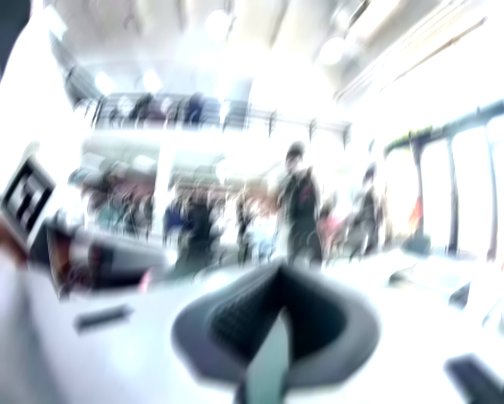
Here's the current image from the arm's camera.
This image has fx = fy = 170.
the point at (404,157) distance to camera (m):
3.02
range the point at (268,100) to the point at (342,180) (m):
3.42
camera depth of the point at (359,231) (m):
2.01
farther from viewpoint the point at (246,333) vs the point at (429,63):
point at (429,63)
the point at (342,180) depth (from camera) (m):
4.94
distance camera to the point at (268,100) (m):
4.39
